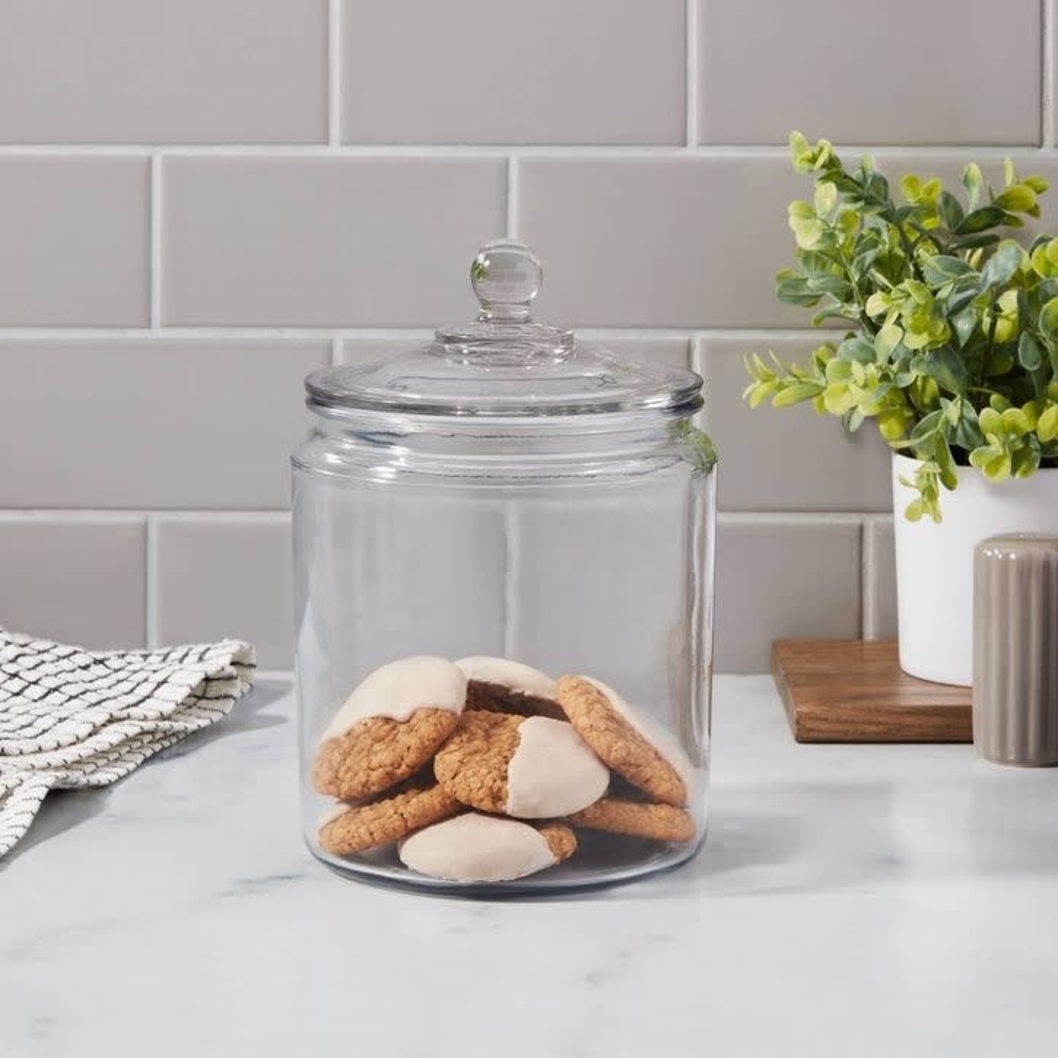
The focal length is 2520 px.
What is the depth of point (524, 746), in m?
0.87
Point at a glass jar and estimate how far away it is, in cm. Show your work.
Pixel: (504, 609)
Edges: (504, 241), (504, 889)
Size in the image = 889 - 241 = 648 px
True size ≈ 23.7 cm
Distance = focal length * true size / size in the image = 2520 * 23.7 / 648 = 92.2 cm
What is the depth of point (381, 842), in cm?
89.3
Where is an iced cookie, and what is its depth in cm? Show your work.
Pixel: (486, 848)
Edges: (399, 852), (575, 845)
Size in the image = sqrt((575 - 399)^2 + (852 - 845)^2) = 176 px
True size ≈ 6.1 cm
Distance = focal length * true size / size in the image = 2520 * 6.1 / 176 = 87.3 cm
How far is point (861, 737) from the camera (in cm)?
109.4
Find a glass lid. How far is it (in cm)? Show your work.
Pixel: (504, 362)
Edges: (305, 380), (699, 377)
Size in the image = sqrt((699 - 305)^2 + (380 - 377)^2) = 394 px
True size ≈ 14.3 cm
Distance = focal length * true size / size in the image = 2520 * 14.3 / 394 = 91.5 cm
